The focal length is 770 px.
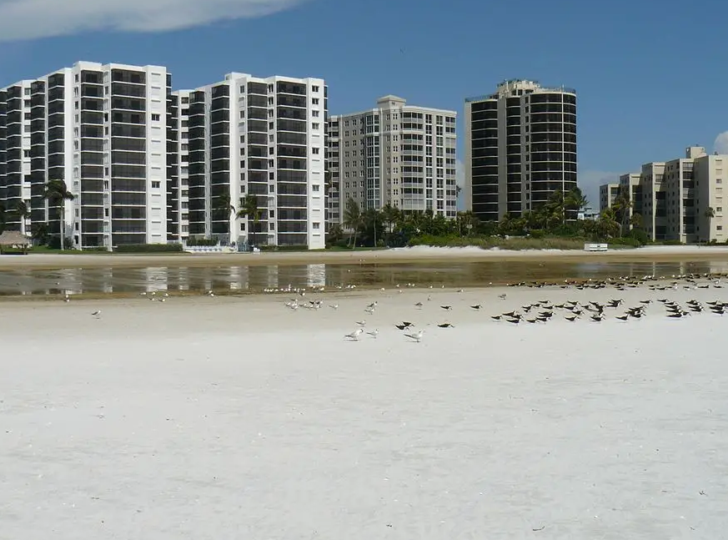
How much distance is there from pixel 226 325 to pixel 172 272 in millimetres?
34249

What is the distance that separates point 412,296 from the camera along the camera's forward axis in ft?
91.9

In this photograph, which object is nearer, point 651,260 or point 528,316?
point 528,316

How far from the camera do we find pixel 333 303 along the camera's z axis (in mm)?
24676

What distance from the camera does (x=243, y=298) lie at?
2747 centimetres

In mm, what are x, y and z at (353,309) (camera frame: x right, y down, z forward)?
(-295, 1153, 22552)

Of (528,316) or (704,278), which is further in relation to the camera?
(704,278)

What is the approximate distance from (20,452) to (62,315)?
48.1 feet

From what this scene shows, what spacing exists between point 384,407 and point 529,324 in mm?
9522

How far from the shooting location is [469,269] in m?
54.3

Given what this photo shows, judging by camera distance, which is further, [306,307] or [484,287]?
[484,287]

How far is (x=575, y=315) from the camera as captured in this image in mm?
18929

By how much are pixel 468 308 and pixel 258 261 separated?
5083cm

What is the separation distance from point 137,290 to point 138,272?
20220 millimetres

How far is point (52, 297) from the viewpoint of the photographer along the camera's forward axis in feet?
91.5

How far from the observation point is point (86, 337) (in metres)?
15.6

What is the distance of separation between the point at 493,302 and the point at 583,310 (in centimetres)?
433

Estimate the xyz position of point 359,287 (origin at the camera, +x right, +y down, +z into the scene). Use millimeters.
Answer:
(-186, 778, 34054)

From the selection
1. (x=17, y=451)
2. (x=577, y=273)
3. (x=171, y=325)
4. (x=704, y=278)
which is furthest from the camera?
(x=577, y=273)

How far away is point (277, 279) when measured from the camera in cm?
4179

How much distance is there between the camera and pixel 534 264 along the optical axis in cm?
6416

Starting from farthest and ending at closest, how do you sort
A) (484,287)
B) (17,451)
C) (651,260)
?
(651,260) > (484,287) > (17,451)

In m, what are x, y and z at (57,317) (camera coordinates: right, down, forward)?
(-8.11, 1.26, 20.14)
